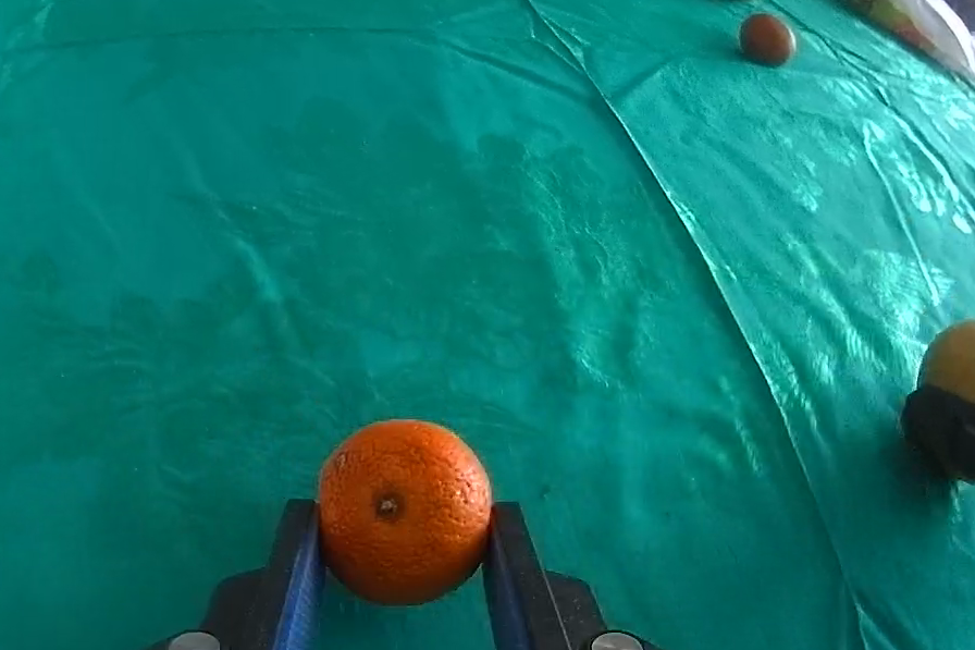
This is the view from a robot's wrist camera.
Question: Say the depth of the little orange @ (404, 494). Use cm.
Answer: about 10.6 centimeters

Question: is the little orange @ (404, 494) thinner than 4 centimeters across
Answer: yes

